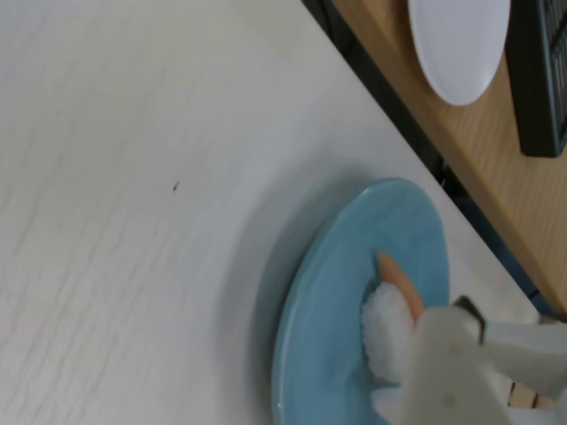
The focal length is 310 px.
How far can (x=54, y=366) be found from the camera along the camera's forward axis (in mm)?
168

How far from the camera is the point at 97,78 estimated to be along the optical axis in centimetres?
16.3

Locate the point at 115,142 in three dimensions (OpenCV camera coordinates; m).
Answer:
(-0.080, -0.051, 0.173)

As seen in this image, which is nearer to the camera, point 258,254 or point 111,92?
point 111,92

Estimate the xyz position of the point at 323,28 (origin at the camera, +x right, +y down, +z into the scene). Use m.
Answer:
(0.054, -0.170, 0.257)

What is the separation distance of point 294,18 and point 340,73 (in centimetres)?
6.3

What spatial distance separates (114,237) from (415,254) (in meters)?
0.311

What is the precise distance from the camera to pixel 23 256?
0.498 ft

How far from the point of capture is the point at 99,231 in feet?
0.569

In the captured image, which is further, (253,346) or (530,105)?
(530,105)

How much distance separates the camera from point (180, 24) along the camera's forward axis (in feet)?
0.611

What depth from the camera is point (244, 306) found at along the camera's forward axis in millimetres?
245

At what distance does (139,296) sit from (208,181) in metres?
0.087

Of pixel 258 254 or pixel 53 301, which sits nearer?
pixel 53 301

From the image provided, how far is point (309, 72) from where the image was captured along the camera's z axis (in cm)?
25.4

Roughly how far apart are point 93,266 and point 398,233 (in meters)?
0.285

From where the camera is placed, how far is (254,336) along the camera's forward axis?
255 mm

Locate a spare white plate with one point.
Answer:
(461, 44)
